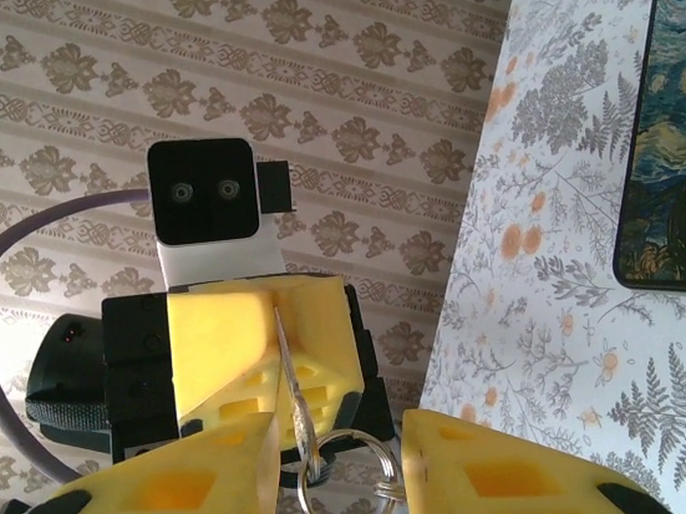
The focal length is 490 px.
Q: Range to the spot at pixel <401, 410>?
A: 75.5 centimetres from the camera.
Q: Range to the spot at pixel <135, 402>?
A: 16.9 centimetres from the camera.
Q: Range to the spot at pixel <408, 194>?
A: 73.2 centimetres from the camera.
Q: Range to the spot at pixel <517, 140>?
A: 55.4 centimetres from the camera.
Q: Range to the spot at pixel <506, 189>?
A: 55.7 centimetres from the camera.
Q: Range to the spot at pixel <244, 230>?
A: 19.6 centimetres from the camera.
